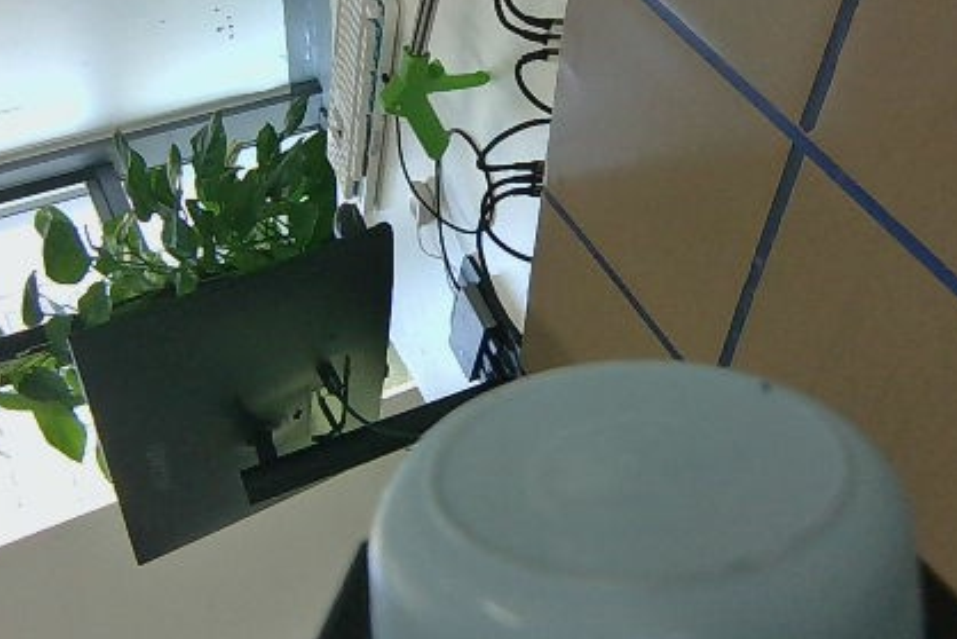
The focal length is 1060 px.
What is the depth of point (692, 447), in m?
0.12
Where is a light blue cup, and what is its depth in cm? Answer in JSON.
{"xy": [633, 555], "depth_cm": 10.2}
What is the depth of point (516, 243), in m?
1.08
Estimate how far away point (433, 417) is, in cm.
122.8
